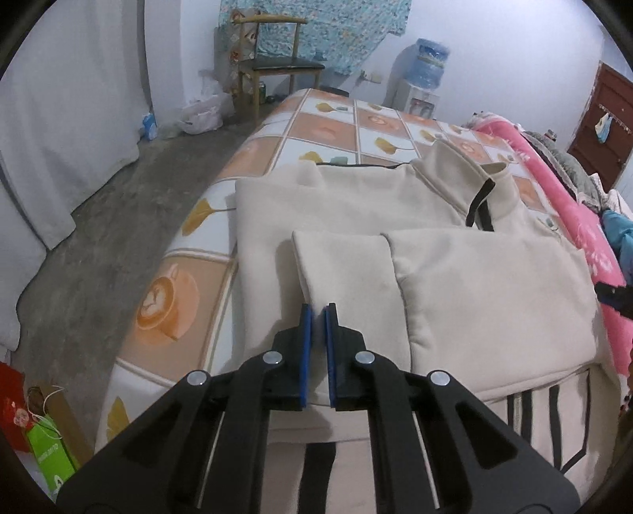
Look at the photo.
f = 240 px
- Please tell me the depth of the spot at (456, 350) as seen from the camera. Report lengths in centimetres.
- roughly 13.4 centimetres
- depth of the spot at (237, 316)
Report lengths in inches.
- roughly 5.9 inches
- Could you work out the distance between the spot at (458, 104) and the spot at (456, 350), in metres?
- roughly 2.129 metres
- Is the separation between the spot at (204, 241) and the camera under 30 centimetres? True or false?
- true
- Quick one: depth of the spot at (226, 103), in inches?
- roughly 51.4 inches
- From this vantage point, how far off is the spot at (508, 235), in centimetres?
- roughly 23.0 centimetres
